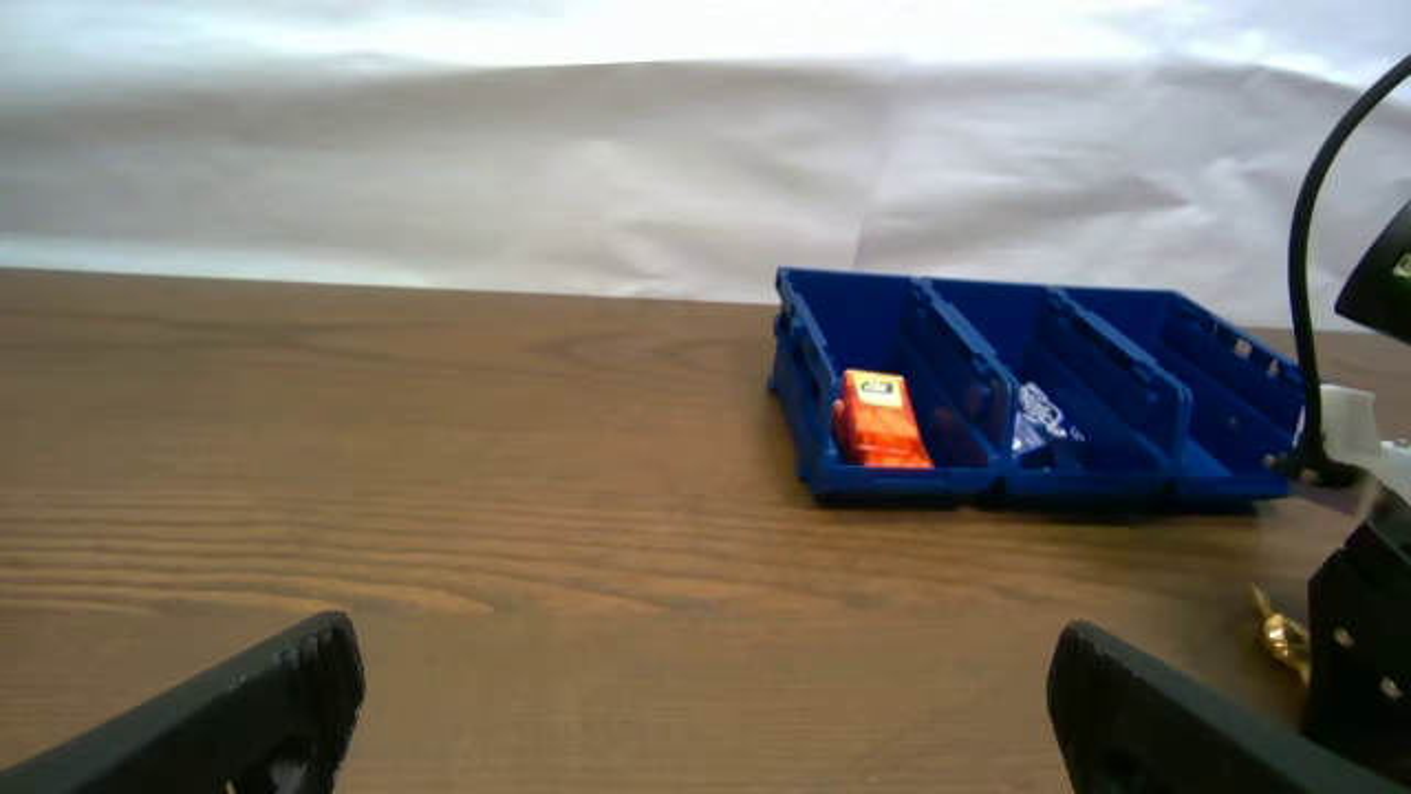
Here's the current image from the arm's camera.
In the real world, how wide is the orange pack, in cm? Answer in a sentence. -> That'd be about 4.4 cm.
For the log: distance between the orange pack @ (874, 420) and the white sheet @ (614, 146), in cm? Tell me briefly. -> About 30.7 cm.
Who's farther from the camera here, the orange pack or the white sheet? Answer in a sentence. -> The white sheet is deeper.
